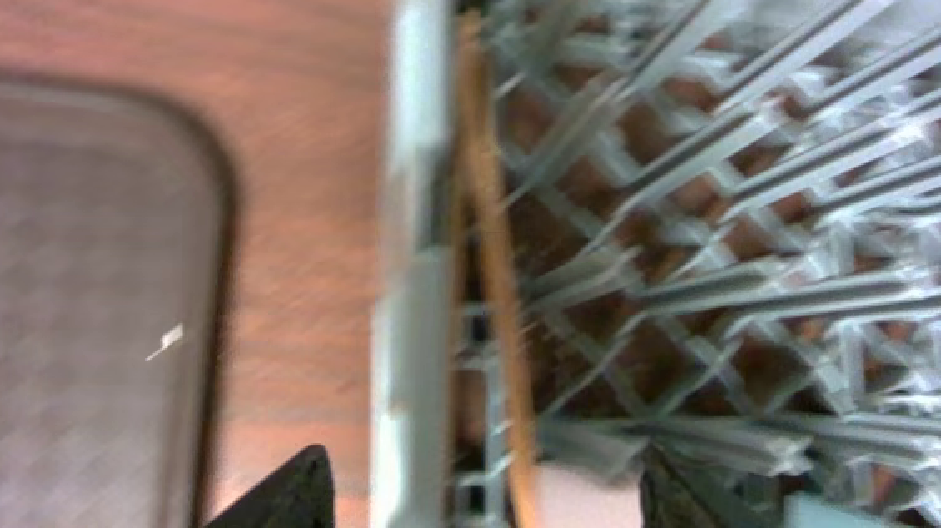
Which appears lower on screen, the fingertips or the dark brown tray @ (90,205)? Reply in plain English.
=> In the photo, the fingertips appear lower than the dark brown tray @ (90,205).
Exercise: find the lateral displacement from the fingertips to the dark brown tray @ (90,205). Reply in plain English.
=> Lining my fingers up with the dark brown tray takes a sideways move of 5.9 inches left.
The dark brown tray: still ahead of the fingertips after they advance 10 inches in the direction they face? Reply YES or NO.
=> NO
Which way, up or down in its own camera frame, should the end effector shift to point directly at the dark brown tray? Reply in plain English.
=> Going by the hand-eye camera, the hand must shift toward the dark brown tray up.
